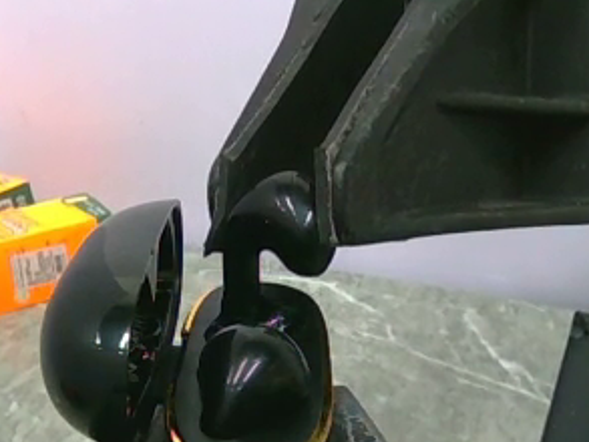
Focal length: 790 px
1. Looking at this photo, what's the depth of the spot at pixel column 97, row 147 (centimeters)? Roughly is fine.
Its depth is about 88 cm.
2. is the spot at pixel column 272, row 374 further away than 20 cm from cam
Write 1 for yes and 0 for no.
0
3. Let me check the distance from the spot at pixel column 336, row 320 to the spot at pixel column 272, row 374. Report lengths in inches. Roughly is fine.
roughly 22 in
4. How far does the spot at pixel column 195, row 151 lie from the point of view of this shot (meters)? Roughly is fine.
I'd say 0.83 m.
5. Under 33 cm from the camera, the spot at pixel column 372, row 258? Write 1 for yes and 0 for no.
0
